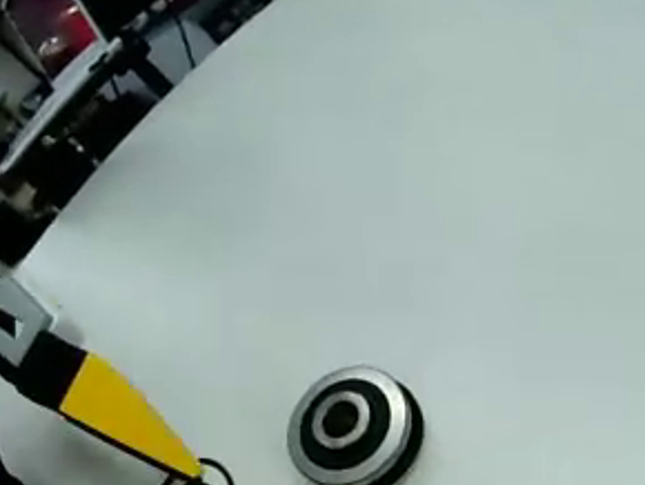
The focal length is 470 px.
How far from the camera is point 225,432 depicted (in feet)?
0.597

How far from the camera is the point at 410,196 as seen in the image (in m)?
0.229

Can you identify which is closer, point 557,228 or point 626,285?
point 626,285

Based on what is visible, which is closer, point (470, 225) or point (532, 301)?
point (532, 301)

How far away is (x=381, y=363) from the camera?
0.172m

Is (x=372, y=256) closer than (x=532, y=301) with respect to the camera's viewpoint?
No

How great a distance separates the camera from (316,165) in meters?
0.290

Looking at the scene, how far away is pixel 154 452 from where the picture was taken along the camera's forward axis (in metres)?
0.116

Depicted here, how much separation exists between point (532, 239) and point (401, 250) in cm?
5.9

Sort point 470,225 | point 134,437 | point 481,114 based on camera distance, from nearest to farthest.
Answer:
1. point 134,437
2. point 470,225
3. point 481,114

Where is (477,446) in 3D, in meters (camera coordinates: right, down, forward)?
(0.051, 0.061, 0.133)

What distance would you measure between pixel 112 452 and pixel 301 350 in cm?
11.5

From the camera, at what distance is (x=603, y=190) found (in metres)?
0.176

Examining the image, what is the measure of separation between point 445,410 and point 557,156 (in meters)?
0.131

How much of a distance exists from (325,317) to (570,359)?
0.104 m

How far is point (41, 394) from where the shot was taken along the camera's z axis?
11.9cm

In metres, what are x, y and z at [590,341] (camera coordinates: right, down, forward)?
(0.091, 0.028, 0.138)

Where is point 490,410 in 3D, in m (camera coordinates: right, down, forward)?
(0.056, 0.051, 0.139)

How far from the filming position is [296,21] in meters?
0.572

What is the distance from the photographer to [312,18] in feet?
1.783

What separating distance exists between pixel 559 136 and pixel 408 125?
9.3 cm

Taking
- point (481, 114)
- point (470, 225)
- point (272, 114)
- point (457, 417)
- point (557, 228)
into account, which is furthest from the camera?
point (272, 114)

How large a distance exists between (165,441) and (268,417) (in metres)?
0.065
